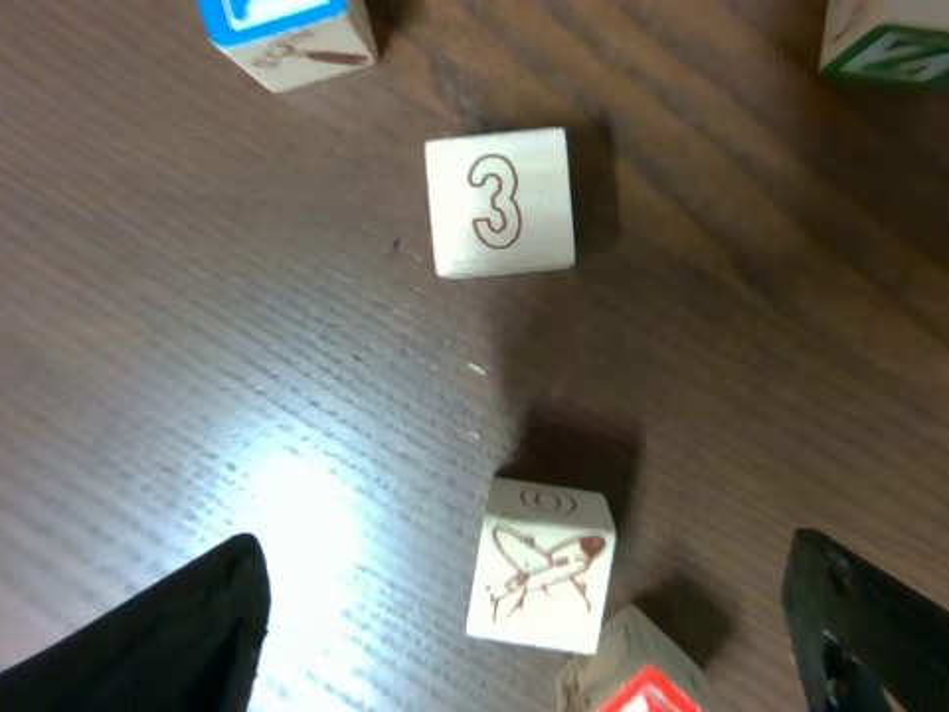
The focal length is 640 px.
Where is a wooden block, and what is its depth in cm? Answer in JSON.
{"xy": [297, 40], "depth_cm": 13.9}
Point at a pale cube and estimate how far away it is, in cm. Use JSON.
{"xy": [641, 675], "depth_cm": 14.4}
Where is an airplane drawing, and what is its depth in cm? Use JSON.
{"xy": [548, 566], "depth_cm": 14.4}
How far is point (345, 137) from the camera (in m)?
0.166
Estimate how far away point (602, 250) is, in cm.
16.8
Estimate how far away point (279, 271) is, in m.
0.169
